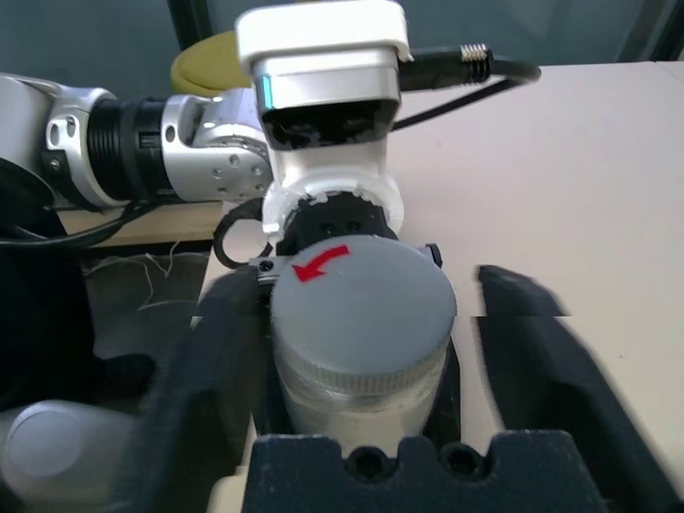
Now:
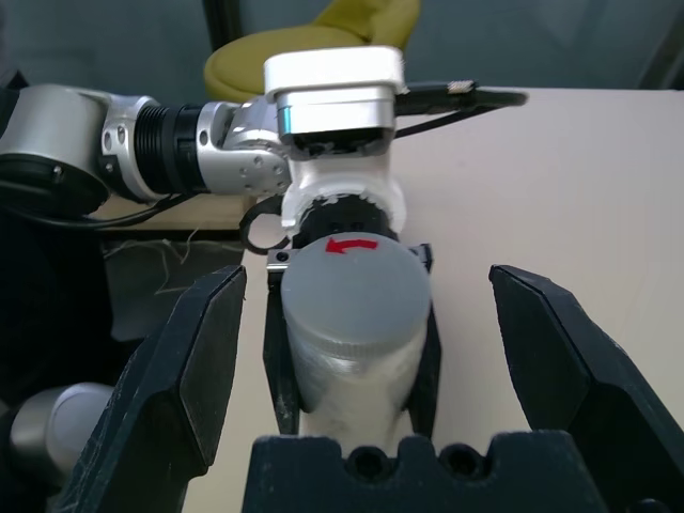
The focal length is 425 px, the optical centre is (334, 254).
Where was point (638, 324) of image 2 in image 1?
[651, 316]
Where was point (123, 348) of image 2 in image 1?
[105, 366]
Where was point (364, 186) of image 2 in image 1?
[357, 182]
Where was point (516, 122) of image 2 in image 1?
[504, 113]
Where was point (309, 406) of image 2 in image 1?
hidden
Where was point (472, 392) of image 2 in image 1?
[486, 402]
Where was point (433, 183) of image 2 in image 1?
[424, 180]
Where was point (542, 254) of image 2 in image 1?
[544, 248]
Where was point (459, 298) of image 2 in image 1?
[462, 300]
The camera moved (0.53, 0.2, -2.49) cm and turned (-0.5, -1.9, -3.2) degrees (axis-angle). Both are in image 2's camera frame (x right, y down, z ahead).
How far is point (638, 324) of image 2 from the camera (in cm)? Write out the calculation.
Match in image 1: (651, 316)
Lens distortion: small
Without the rotation = (651, 316) rotated by (0.5, 1.9, 3.2) degrees = (669, 332)
Disparity in x = 669 - 638 = 31 px
Pixels from centre = 669 - 334 = 335 px
Depth = (focal length * move right - pixels from centre * move ahead) / disparity = (425 * 0.53 - 335 * (-2.49)) / 31 = (225.25 - (-834.15)) / 31 = 1059.4 / 31 = 34.2 cm
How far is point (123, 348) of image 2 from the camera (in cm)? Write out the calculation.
Match in image 1: (105, 366)
Lens distortion: small
Without the rotation = (105, 366) rotated by (0.5, 1.9, 3.2) degrees = (118, 348)
Disparity in x = 118 - 123 = -5 px, too small to triangulate
Estimated depth: about 98.5 cm
